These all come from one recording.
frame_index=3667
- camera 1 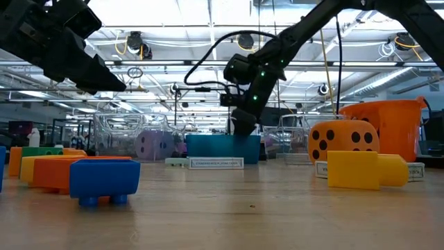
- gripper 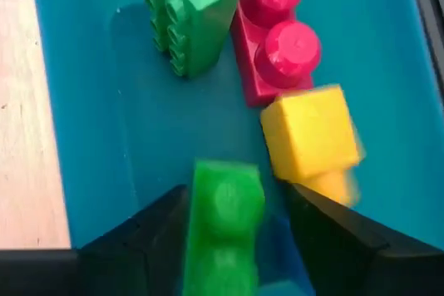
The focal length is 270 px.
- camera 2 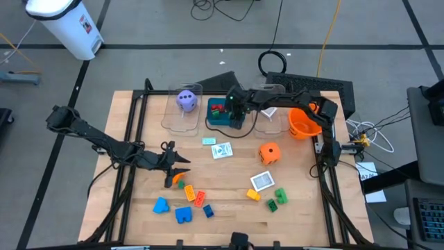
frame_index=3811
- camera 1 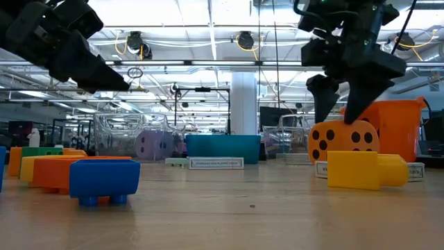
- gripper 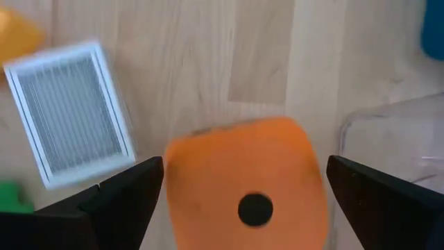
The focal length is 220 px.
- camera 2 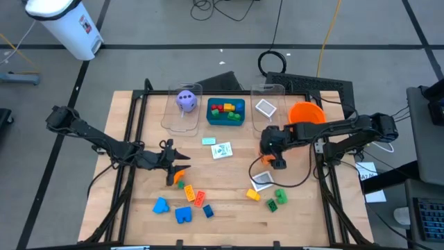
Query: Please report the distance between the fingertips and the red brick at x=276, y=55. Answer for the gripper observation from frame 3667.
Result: 6.4 cm
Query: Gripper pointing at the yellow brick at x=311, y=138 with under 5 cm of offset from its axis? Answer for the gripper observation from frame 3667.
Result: Yes
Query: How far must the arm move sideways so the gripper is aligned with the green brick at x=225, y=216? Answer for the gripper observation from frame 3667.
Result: 0.5 cm to the left
